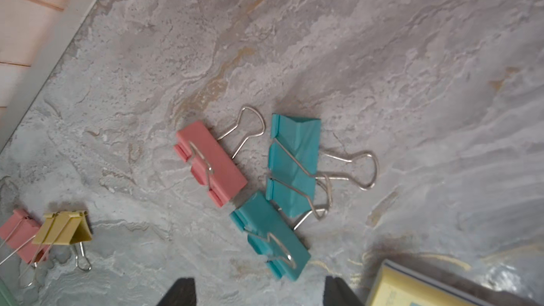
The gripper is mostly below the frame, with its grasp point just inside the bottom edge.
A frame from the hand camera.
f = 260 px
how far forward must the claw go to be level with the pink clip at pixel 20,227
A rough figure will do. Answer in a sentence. Counting only the direction the gripper points, the pink clip at pixel 20,227 is ahead of the jaw tips by 129 mm.
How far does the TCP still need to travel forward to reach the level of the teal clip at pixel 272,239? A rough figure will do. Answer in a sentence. In the pointing direction, the distance still to close between the jaws and the teal clip at pixel 272,239 is 54 mm.
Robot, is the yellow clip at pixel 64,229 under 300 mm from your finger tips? yes
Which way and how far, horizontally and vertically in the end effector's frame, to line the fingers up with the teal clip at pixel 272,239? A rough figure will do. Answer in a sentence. In gripper coordinates, pointing the fingers straight at the teal clip at pixel 272,239 calls for a shift of 5 mm right and 30 mm down.
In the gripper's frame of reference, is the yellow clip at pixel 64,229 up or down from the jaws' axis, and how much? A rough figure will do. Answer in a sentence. For the arm to point straight at the yellow clip at pixel 64,229, its up/down shift in the gripper's frame is 75 mm down.
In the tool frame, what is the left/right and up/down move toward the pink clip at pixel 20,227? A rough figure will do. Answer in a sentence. The sideways and vertical offset from the gripper's axis to the pink clip at pixel 20,227 is 240 mm left and 96 mm down.
